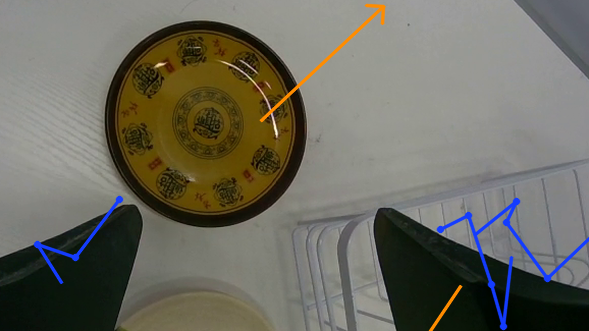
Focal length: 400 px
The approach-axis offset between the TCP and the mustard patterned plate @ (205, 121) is 14 cm.
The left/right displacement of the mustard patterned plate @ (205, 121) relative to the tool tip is 5 cm left.
